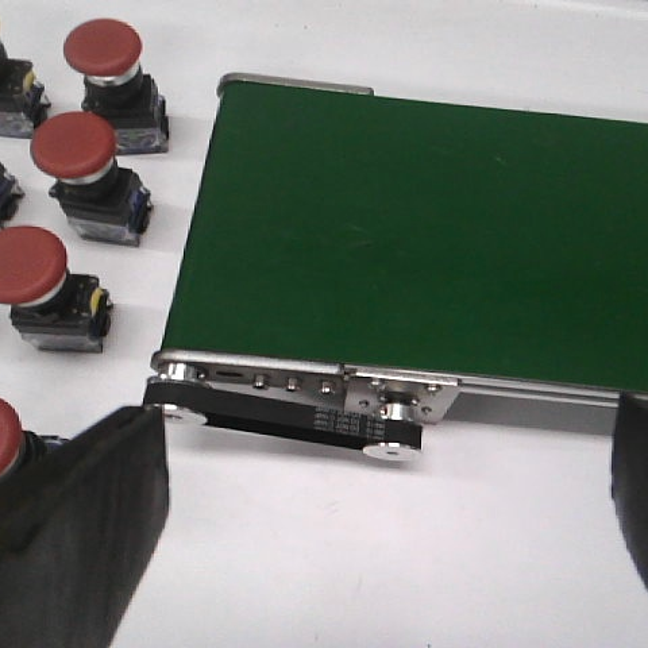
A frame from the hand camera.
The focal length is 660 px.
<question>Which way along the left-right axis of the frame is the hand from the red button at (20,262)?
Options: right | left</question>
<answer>right</answer>
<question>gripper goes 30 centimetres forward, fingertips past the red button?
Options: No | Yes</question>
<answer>Yes</answer>
